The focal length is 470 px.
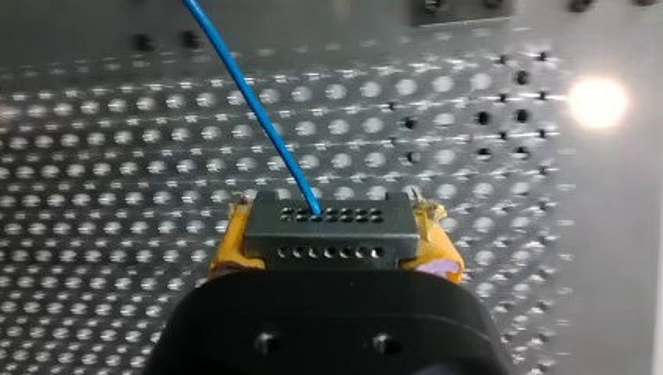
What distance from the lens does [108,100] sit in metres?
0.301

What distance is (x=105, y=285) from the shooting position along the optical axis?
1.083ft

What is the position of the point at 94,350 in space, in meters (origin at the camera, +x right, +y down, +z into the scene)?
(-0.173, 0.109, 0.342)

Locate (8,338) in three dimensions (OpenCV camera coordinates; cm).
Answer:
(-24.6, 10.4, 35.6)

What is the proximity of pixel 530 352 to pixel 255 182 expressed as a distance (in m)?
0.210

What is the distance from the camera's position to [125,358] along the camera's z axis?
1.111ft

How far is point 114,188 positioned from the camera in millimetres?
314

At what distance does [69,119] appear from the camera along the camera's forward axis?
12.14 inches

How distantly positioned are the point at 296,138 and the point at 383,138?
0.174 feet

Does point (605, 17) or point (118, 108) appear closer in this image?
point (605, 17)

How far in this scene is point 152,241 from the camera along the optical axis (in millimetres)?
317

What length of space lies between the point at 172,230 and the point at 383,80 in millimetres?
168

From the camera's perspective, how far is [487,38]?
254mm

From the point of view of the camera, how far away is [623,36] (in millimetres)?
247

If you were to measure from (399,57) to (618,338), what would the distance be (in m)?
0.221

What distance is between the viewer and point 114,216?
0.319m

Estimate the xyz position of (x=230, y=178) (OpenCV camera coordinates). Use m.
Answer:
(-0.065, -0.014, 0.299)

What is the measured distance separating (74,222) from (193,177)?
0.096 meters

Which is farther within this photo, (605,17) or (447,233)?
(447,233)
